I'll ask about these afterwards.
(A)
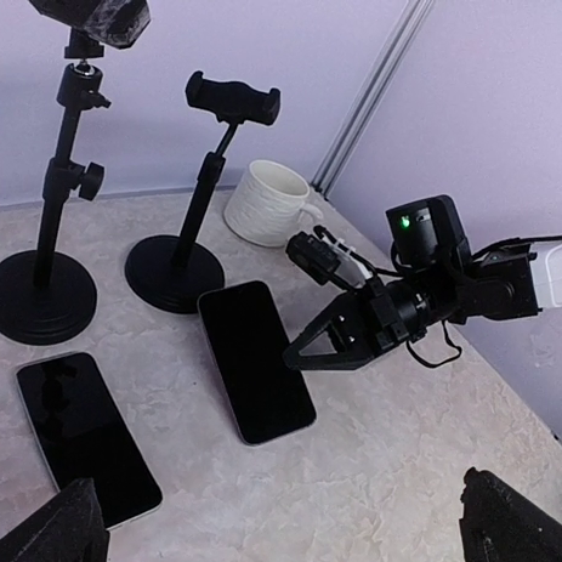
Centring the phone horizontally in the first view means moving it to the right.
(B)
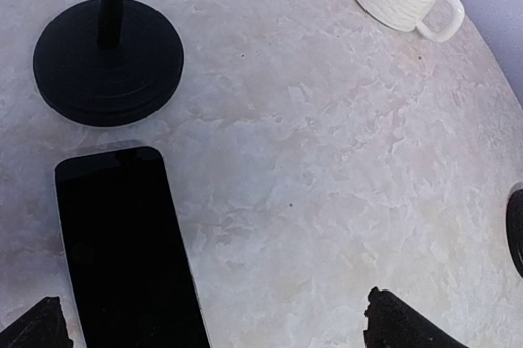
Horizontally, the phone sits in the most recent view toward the left.
